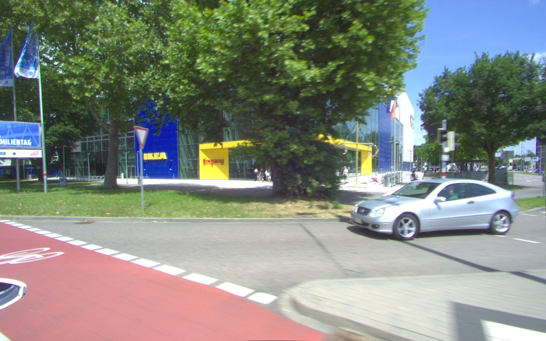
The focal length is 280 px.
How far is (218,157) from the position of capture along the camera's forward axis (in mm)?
40525

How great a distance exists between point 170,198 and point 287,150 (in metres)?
6.01

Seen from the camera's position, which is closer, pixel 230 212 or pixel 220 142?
pixel 230 212

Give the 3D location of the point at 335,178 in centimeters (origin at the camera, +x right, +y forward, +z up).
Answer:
(279, 1260, -11)

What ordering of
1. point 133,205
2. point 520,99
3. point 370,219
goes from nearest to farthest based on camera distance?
point 370,219 < point 133,205 < point 520,99

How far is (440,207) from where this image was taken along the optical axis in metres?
6.71

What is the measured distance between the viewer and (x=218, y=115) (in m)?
14.6

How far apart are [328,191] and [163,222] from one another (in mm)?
7875

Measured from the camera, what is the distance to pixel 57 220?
9089 mm

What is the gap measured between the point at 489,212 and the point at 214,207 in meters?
8.53

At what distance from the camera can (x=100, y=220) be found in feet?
30.3

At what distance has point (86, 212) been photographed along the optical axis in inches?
387

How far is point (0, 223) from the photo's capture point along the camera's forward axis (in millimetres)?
8587

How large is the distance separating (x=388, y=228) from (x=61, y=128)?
2016 inches

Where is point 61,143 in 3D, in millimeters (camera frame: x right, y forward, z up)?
(-30572, 40362, 4533)

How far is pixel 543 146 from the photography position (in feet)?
79.2

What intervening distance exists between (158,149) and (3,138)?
29663mm

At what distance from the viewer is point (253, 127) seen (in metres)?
11.8

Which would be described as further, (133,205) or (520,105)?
(520,105)

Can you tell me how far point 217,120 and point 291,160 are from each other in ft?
17.7

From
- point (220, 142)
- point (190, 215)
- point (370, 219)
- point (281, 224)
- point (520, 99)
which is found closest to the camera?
point (370, 219)

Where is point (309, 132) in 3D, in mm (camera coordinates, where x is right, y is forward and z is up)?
(1507, 11502, 1717)

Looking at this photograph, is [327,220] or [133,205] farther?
[133,205]
